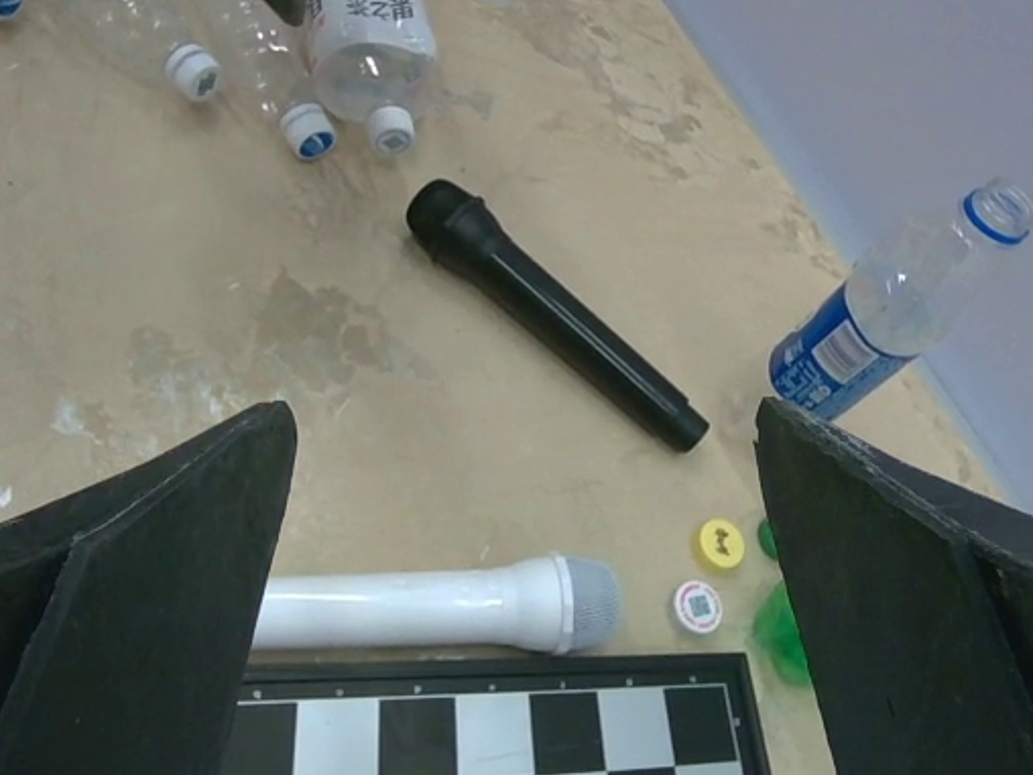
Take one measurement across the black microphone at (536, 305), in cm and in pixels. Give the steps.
Real size ≈ 23.2 cm
Edges: (419, 192), (687, 450)
Size in the image = sqrt((687 - 419)^2 + (450 - 192)^2) = 372 px
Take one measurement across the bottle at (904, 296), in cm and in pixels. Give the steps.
Real size ≈ 5.5 cm
Edges: (863, 257), (944, 334)
Size in the image = sqrt((944 - 863)^2 + (334 - 257)^2) = 112 px
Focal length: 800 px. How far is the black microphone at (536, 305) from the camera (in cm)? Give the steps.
Distance = focal length * real size / size in the image = 800 * 23.2 / 372 = 49.9 cm
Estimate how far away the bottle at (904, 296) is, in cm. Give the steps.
Distance = focal length * real size / size in the image = 800 * 5.5 / 112 = 39.3 cm
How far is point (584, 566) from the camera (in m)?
0.399
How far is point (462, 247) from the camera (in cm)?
49.5
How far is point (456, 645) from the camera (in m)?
0.391
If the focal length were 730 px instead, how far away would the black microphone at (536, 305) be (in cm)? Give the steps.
Distance = focal length * real size / size in the image = 730 * 23.2 / 372 = 45.5 cm
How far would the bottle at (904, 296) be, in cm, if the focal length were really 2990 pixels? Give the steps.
Distance = focal length * real size / size in the image = 2990 * 5.5 / 112 = 146.8 cm
